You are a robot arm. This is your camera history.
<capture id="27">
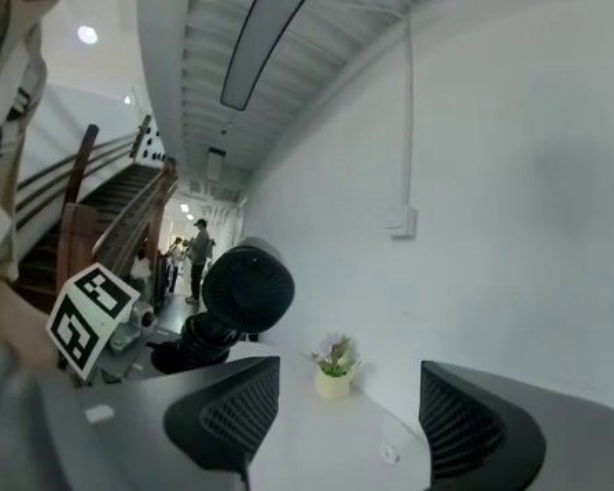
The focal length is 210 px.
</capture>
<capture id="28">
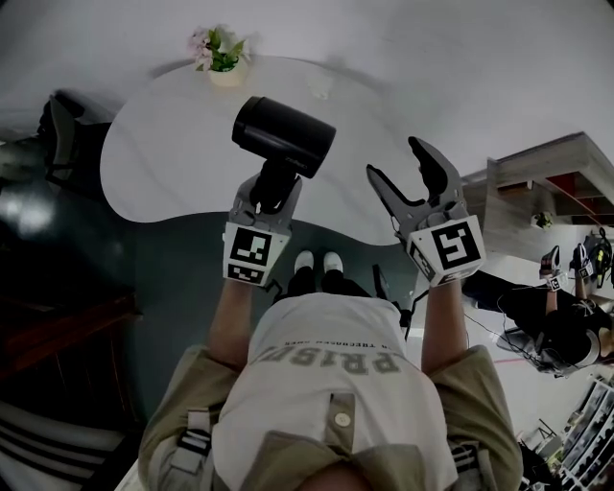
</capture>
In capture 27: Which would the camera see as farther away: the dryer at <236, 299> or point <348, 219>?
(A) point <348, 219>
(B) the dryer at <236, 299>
A
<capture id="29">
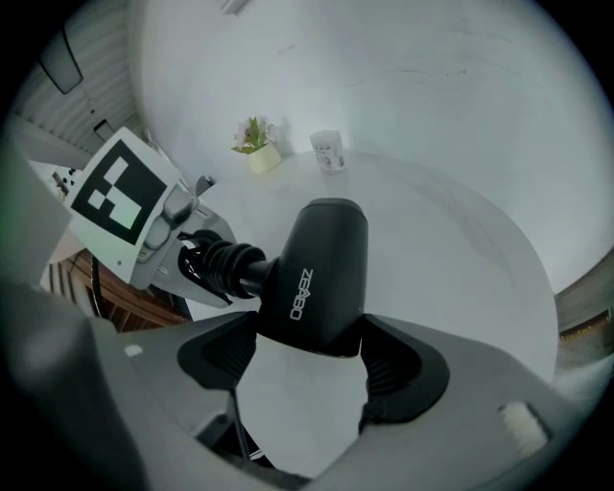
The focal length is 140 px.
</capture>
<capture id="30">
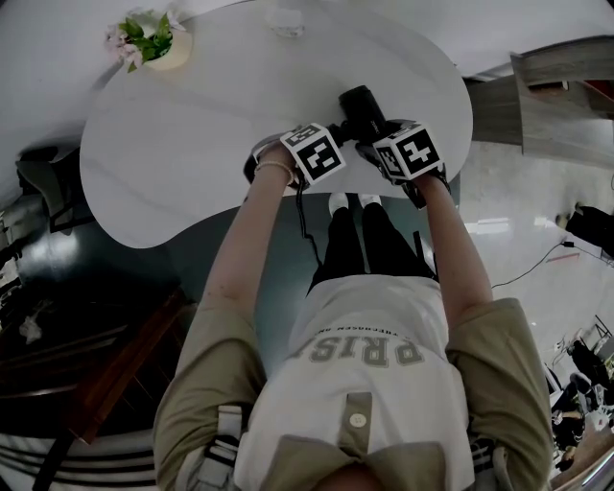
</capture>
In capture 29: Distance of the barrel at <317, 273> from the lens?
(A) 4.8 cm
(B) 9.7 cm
B
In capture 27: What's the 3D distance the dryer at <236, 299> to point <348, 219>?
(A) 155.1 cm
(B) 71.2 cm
B
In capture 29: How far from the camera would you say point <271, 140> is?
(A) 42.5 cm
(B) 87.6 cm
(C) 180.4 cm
A
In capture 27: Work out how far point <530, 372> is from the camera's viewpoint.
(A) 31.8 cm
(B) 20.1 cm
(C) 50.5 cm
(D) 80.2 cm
B
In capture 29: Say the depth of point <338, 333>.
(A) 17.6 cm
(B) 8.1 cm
B
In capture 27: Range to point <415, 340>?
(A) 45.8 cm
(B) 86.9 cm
A
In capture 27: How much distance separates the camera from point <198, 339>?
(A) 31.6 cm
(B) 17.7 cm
B
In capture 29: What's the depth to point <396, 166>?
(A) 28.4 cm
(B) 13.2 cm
A
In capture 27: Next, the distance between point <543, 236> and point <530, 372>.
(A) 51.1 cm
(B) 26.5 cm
B
